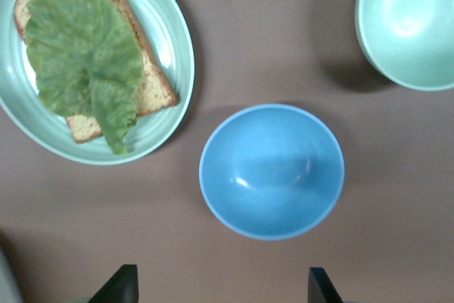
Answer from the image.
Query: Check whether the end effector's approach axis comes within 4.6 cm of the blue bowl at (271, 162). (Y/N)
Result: N
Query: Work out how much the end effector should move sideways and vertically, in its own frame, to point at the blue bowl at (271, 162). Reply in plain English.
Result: The sideways and vertical offset from the gripper's axis to the blue bowl at (271, 162) is 4.3 cm to the right and 6.0 cm up.
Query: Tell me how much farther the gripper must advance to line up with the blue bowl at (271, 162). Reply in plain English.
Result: The along-axis distance from the fingertips to the blue bowl at (271, 162) works out to 15.8 cm.
